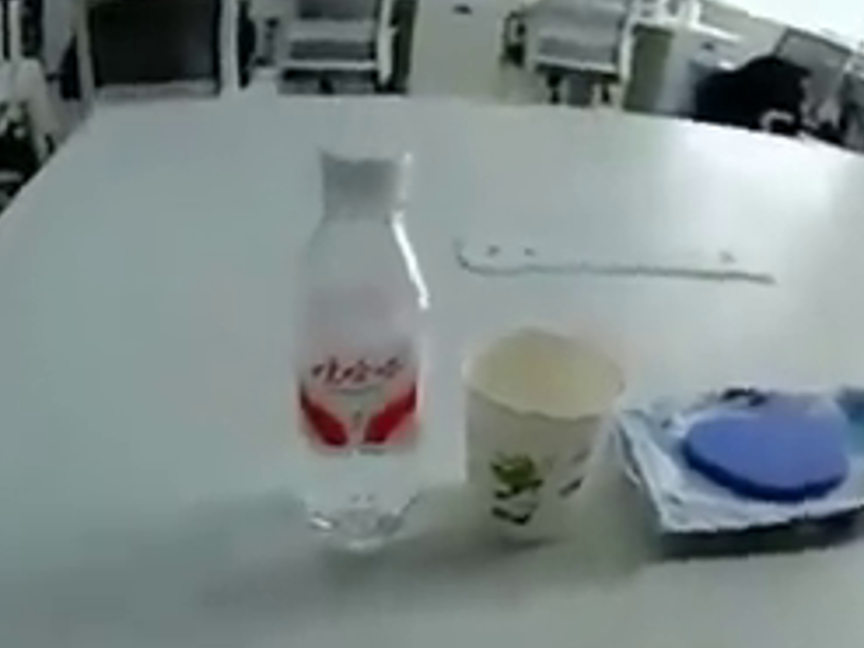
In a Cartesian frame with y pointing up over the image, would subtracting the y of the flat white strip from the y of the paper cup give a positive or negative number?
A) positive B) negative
B)

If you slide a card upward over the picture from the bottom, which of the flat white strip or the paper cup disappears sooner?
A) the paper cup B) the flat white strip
A)

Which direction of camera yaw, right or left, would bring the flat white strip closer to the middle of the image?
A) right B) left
A)

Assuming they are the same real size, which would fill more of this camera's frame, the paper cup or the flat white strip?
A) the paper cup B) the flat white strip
A)

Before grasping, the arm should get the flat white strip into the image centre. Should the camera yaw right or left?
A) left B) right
B)

